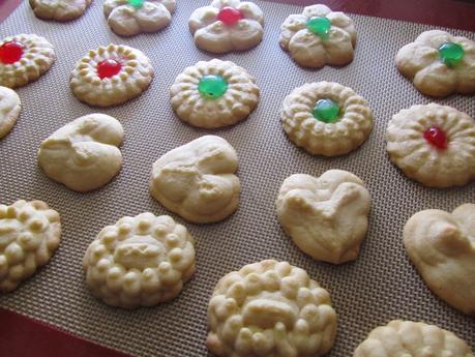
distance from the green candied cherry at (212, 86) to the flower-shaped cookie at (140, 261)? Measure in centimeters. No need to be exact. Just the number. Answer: 10
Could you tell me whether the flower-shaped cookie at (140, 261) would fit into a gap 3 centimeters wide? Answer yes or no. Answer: No
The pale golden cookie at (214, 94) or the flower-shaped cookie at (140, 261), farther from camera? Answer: pale golden cookie
